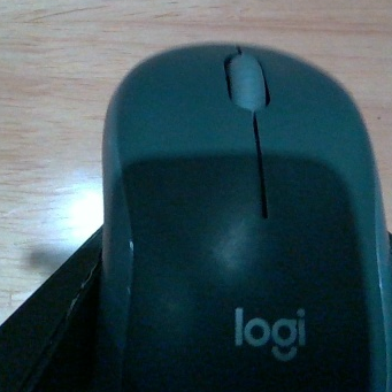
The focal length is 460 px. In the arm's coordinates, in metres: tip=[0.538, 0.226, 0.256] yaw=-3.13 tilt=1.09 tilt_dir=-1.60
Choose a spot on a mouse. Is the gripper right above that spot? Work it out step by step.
Mouse: pixel (246, 237)
Spot straight below the gripper: (233, 240)
Gap right in the picture ~ -0.003 m
Gap up in the picture ~ -0.009 m
Picture right, in the arm's axes = (cos(yaw), sin(yaw)) = (cos(-3.13), sin(-3.13)) = (-1.000, -0.012)
Picture up, in the arm's axes = (-sin(yaw), cos(yaw)) = (0.012, -1.000)
Move = gap right * picture right + gap up * picture up = -0.003 * (-1.000, -0.012) + (-0.009) * (0.012, -1.000) = (0.003, 0.009) m
New position = tip + move = (0.538, 0.226) + (0.003, 0.009) = (0.541, 0.235) m
Distance to move = sqrt(0.003**2 + 0.009**2) = 0.009 m
Lined up (within 0.02 m)? 0.009 < 0.02, so yes
